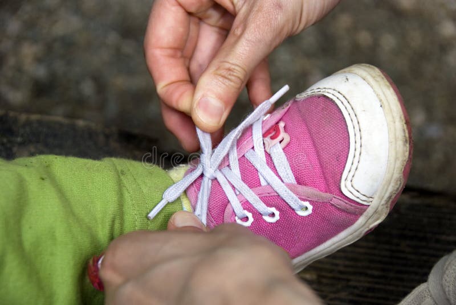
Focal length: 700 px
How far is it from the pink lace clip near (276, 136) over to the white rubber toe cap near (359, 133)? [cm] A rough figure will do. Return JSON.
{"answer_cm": 4}
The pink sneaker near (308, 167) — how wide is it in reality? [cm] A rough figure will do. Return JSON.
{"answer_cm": 7}
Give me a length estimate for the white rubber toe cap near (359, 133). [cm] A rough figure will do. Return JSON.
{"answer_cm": 6}
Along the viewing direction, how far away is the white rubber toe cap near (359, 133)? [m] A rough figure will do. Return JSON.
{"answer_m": 0.29}
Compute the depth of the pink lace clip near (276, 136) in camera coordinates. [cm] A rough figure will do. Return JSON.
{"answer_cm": 31}
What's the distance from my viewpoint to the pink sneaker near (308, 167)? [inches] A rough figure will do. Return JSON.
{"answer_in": 12}
